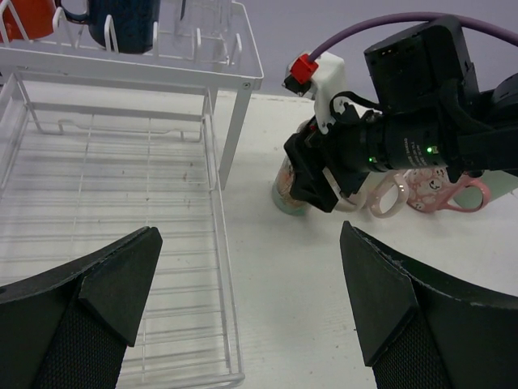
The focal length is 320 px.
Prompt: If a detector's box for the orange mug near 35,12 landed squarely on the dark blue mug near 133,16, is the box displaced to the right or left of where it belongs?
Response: right

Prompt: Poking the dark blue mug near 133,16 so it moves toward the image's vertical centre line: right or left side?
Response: left

